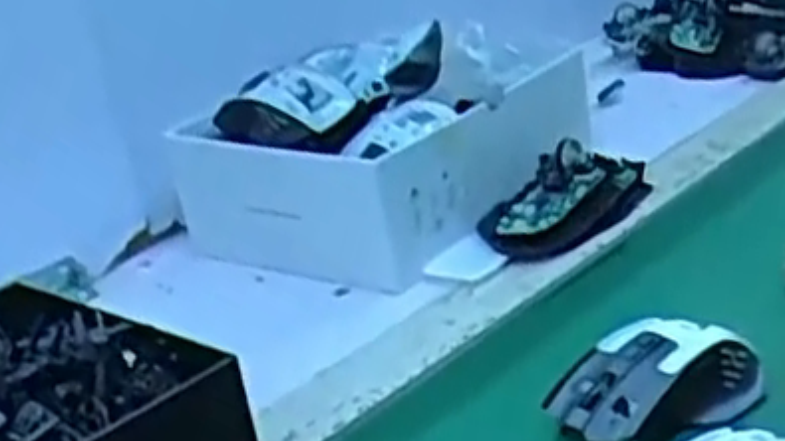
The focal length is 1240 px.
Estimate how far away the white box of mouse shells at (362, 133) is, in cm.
88.3
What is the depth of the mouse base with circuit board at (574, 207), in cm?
83.1
